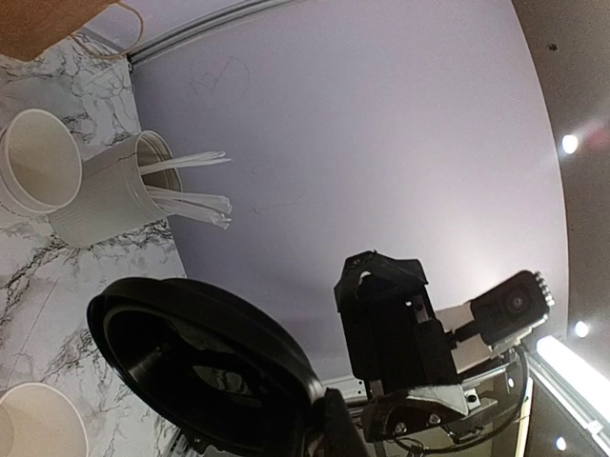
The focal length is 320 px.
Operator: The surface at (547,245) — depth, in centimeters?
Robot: 69.1
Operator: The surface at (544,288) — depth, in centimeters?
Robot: 15.9
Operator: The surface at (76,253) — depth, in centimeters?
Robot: 34.7
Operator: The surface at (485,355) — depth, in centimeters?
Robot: 18.0
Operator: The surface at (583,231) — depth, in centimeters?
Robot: 166.7
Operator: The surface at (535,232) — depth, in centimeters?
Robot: 68.7
